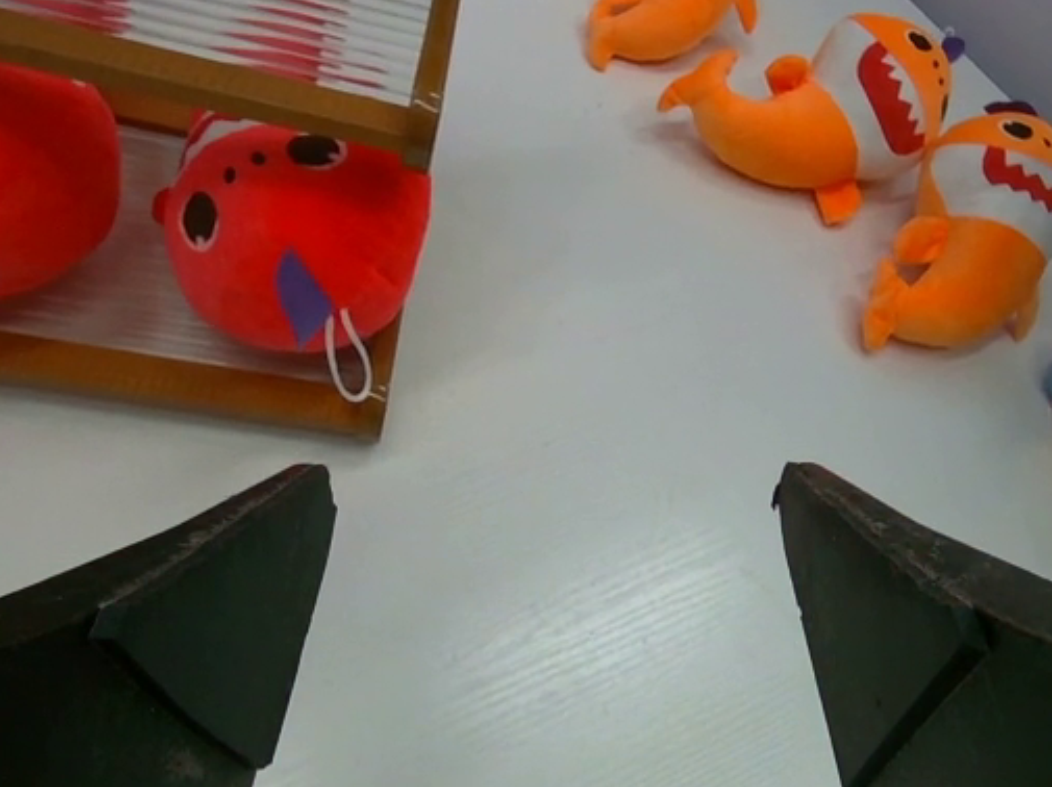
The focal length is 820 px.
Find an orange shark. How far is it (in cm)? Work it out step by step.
Position in the image: (853, 115)
Opposite edges: (749, 176), (882, 16)
Apparent span = √((882 − 749)² + (176 − 16)²) = 208 px
Physical span ≈ 15.4 cm
Distance from the camera = focal length × physical span / apparent span = 820 × 15.4 / 208 = 60.7 cm
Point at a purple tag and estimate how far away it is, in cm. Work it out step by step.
Position in the image: (305, 302)
Opposite edges: (285, 253), (318, 334)
Apparent span = √((318 − 285)² + (334 − 253)²) = 87 px
Physical span ≈ 3.3 cm
Distance from the camera = focal length × physical span / apparent span = 820 × 3.3 / 87 = 31.1 cm
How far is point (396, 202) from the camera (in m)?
0.336
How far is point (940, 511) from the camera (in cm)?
47.4
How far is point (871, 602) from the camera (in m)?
0.103
